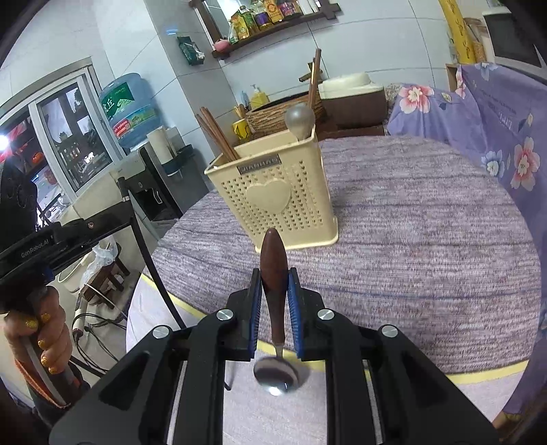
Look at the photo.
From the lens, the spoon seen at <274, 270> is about 11.2 cm away.
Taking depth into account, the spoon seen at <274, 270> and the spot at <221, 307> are 20.1 cm apart.
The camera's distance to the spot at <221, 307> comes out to 27.2 cm.
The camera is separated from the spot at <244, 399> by 15.9 cm.
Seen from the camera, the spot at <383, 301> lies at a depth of 19.6 cm.
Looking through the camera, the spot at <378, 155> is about 43.5 cm away.
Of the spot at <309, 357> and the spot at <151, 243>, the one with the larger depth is the spot at <151, 243>.
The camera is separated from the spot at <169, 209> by 100.3 cm.
